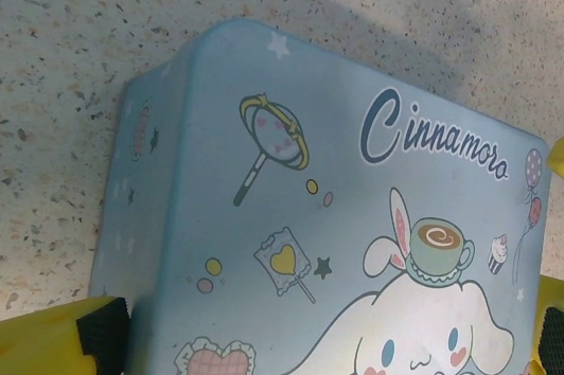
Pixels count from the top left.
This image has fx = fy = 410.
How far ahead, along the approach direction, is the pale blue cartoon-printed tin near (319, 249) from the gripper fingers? 1.8 centimetres from the fingertips.
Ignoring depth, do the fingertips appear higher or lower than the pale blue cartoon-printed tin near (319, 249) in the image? The fingertips are lower in the image.
